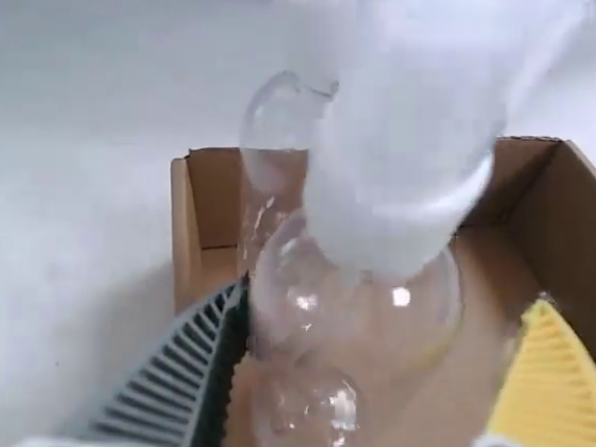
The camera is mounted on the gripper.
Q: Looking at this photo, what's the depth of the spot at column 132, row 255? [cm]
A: 20.3 centimeters
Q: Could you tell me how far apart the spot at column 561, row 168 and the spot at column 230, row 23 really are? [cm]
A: 26.0 centimeters
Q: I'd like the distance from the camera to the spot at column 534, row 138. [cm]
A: 19.5 centimeters
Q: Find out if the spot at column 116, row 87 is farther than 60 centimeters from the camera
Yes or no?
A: no
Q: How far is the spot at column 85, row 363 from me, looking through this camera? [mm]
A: 168 millimeters
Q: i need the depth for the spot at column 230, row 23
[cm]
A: 35.6 centimeters
